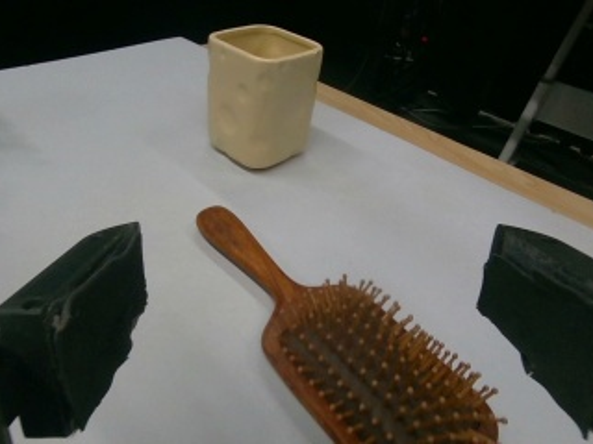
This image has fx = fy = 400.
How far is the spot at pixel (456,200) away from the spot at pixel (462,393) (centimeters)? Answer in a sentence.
The Euclidean distance from the spot at pixel (456,200) to the spot at pixel (462,393) measures 22.9 centimeters.
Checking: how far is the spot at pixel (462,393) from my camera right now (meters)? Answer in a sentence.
The estimated depth of the spot at pixel (462,393) from the camera is 0.212 meters.
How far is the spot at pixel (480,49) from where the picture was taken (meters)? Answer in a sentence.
In camera coordinates, the spot at pixel (480,49) has a depth of 1.641 meters.
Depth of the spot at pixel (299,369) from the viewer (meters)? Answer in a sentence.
Relative to the camera, the spot at pixel (299,369) sits at a depth of 0.219 meters.
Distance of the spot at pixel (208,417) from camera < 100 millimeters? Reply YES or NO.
NO.
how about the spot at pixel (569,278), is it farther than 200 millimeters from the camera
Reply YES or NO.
NO.
